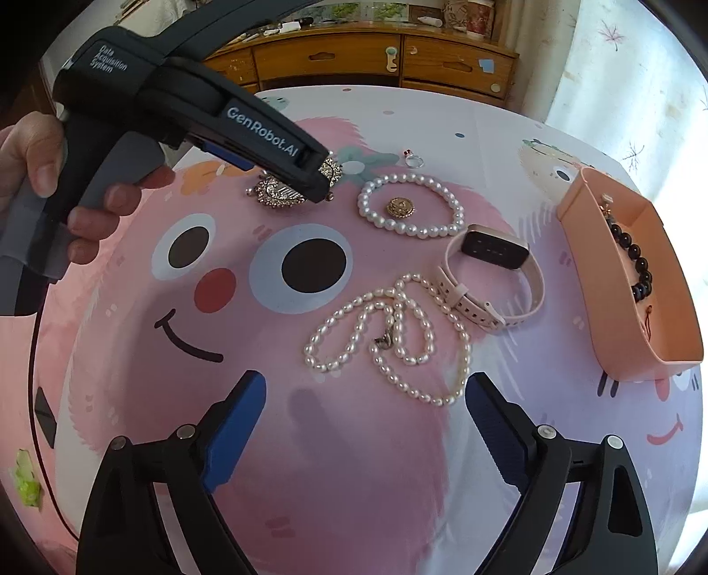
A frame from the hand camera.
**Which object has the greater depth, the surface at column 140, row 369 or the surface at column 305, row 201?**
surface at column 305, row 201

**Compare the surface at column 368, row 525 with the gold brooch located at column 401, row 207: which one is closer to the camera? Don't guess: give 'n/a' if it isn't shown.**
surface at column 368, row 525

**Depth of the pink watch from the viewer in cm? Don't guess: give 'n/a' if it isn't shown.**
15.6

